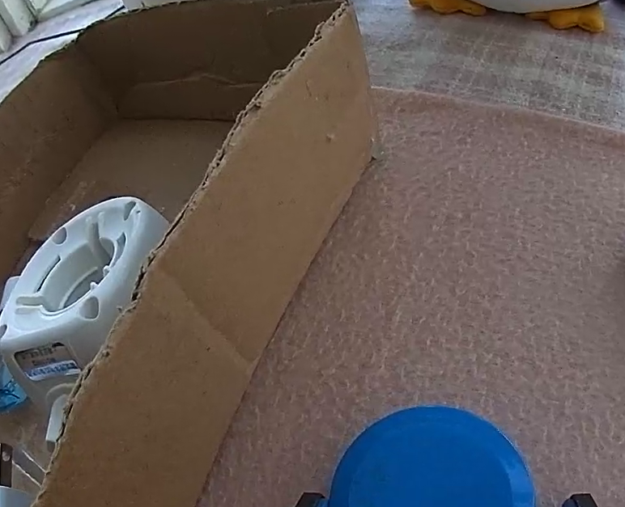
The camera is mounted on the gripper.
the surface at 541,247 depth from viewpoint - 5.8in
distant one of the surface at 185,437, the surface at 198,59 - the surface at 198,59
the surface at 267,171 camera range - 4.9in
